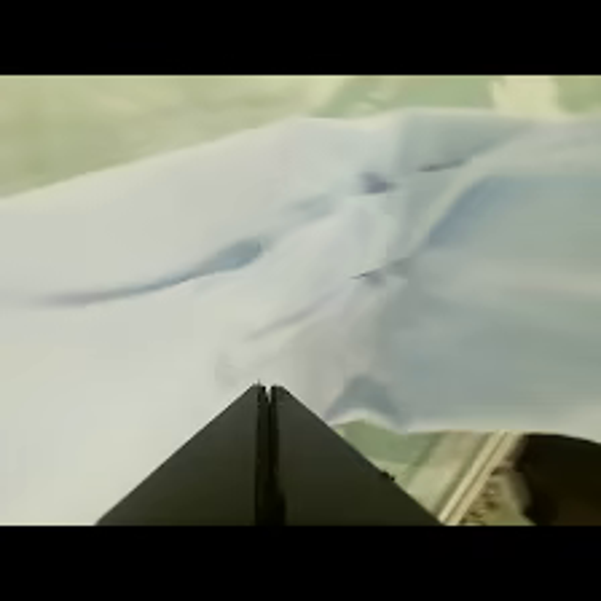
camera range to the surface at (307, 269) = 34.2 centimetres
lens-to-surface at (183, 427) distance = 31.1 centimetres
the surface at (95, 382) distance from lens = 27.3 centimetres
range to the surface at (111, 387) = 27.8 centimetres
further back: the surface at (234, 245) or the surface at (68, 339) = the surface at (234, 245)
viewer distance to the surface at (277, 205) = 31.7 centimetres
